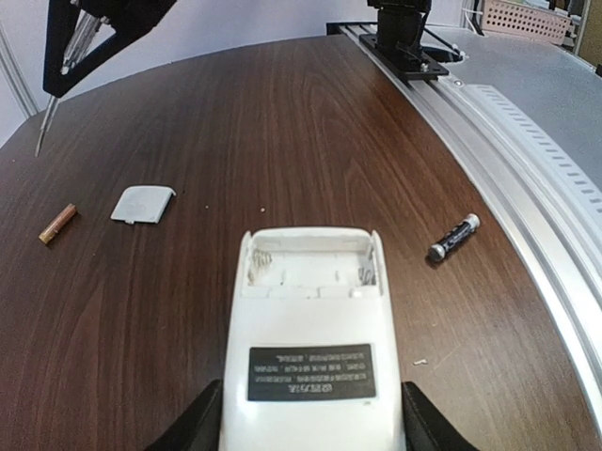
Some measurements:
What's the depth to point (240, 75) in centimetres? No need to be exact. Tell me briefly. -> Point (240, 75) lies at roughly 39 cm from the camera.
What's the as-the-crow-flies distance from point (334, 237) to point (396, 245) in centimetres? No need to be exact. Tell me briefly. -> As the crow flies, point (334, 237) to point (396, 245) is 7 cm.
Depth check: is point (124, 72) in front of point (144, 26) from the camera's point of view? (yes/no) -> No
Would you say point (359, 384) lies more than 3.3 cm from where the camera is? (yes/no) -> Yes
